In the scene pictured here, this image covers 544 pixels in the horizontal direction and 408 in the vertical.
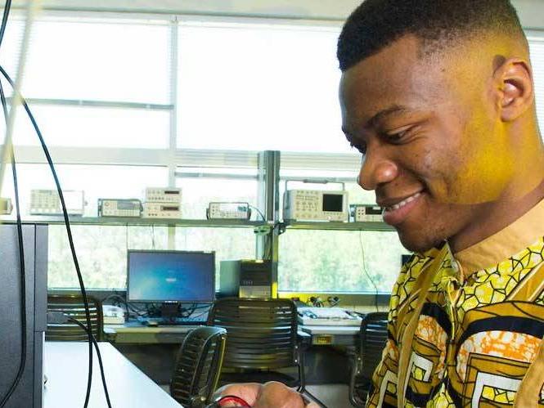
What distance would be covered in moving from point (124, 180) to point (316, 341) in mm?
1866

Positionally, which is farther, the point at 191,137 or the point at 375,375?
the point at 191,137

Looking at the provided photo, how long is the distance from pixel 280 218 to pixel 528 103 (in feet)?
12.7

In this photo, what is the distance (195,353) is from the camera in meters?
2.59

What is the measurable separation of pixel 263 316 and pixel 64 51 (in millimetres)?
2412

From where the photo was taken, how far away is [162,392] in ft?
6.22

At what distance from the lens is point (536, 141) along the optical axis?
2.46 feet

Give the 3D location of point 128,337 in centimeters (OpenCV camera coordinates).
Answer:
(-84, 78, 393)

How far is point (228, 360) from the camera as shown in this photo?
12.7ft

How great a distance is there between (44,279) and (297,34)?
14.3ft

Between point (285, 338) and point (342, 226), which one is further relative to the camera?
point (342, 226)

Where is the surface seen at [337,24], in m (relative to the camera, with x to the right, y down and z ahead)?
(0.50, -1.36, 5.11)

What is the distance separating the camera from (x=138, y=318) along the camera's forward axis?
438 centimetres

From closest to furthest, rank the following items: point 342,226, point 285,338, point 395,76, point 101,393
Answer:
point 395,76 < point 101,393 < point 285,338 < point 342,226

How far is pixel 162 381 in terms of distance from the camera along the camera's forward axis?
178 inches

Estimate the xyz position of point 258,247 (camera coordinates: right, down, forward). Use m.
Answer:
(-0.10, 0.31, 4.89)

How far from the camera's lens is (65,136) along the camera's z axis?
478cm

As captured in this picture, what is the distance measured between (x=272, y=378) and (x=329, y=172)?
1.80m

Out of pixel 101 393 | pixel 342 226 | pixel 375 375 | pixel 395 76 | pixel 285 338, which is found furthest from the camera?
pixel 342 226

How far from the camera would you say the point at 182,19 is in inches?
195

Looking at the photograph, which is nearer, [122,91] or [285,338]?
[285,338]

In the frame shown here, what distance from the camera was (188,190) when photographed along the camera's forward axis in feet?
16.2

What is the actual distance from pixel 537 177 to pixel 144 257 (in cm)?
393
